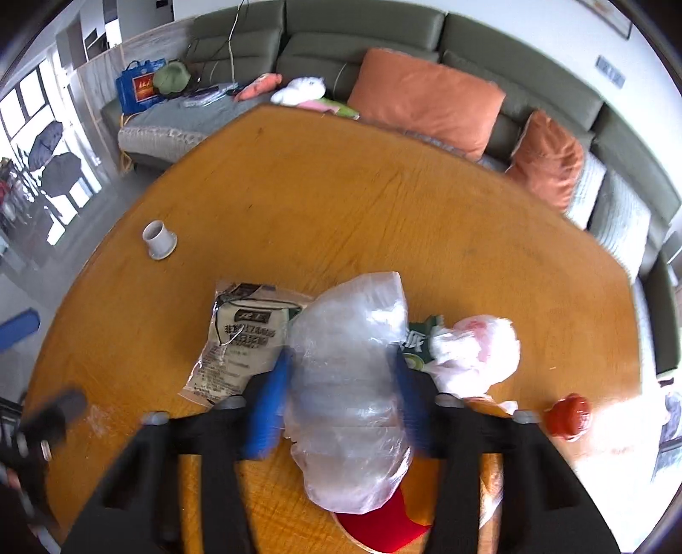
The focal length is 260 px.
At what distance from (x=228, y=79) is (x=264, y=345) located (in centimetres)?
151.8

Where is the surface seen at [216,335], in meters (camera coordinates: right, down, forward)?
(-0.077, 0.030, 0.148)

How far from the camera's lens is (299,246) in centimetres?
20.6

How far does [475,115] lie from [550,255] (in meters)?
0.754

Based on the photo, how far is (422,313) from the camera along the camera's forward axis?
0.186 m

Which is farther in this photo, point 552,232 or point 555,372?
point 552,232

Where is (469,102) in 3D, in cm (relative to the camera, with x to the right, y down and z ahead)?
(44.7, -64.5, 66.1)

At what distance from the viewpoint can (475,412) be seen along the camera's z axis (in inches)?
2.70

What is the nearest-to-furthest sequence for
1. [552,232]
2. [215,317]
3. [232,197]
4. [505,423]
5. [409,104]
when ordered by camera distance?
[505,423] → [215,317] → [232,197] → [552,232] → [409,104]

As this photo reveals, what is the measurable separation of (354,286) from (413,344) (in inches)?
2.20

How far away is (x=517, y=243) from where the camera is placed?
0.233 m

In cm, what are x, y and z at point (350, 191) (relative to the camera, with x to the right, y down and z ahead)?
(0.9, -9.3, 24.2)

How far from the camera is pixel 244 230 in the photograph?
210mm

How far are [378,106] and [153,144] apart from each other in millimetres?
981

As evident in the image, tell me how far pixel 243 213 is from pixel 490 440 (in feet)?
0.780

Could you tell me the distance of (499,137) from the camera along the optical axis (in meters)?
0.731

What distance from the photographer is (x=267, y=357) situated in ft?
0.448

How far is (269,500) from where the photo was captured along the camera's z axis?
0.384 feet

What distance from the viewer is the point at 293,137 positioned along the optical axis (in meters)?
0.287

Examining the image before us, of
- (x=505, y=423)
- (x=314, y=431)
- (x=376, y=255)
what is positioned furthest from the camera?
(x=376, y=255)

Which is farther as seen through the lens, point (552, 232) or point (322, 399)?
point (552, 232)

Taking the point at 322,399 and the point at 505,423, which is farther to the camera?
the point at 322,399

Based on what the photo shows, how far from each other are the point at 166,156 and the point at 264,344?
117.7 centimetres
